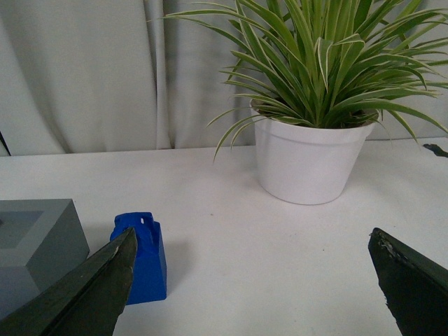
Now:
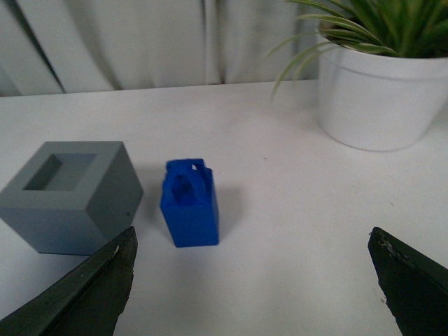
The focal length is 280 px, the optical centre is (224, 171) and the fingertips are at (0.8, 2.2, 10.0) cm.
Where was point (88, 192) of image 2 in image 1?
[31, 248]
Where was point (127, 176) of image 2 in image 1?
[73, 233]
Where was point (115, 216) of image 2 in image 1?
[57, 274]
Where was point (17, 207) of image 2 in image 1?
out of view
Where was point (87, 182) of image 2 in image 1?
[31, 238]
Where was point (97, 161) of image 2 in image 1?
[43, 218]
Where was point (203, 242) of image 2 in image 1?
[150, 297]
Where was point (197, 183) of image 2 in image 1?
[144, 234]
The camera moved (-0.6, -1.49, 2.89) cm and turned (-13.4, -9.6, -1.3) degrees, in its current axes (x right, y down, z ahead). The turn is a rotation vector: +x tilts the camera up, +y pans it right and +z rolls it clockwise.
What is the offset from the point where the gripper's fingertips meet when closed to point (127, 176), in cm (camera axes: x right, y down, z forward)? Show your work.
In image 1: (73, 233)
Lens distortion: small, but the parallax is too slight for a reliable depth
Estimated depth ≈ 30.4 cm
Right of the camera = (x − centre x) × depth / focal length = (127 − 224) × 30.4 / 280 = -10.5 cm
Down from the camera = (y − centre y) × depth / focal length = (176 − 171) × 30.4 / 280 = 0.5 cm
From the fingertips = (right, down, depth) − fingertips = (-10.5, 0.5, 30.4) − (0.8, 2.2, 10.0) = (-11.3, -1.7, 20.4) cm
If I closed now, would that point be between the fingertips? no
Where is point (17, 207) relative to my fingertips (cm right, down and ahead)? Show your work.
In image 1: out of view, so can't triangulate
Estimated depth ≈ 23.5 cm
Right of the camera ≈ -17.6 cm
Down from the camera ≈ 3.1 cm
From the fingertips = (right, down, depth) − fingertips = (-17.6, 3.1, 23.5) − (0.8, 2.2, 10.0) = (-18.4, 0.9, 13.5) cm
If I closed now, would that point be between the fingertips? no
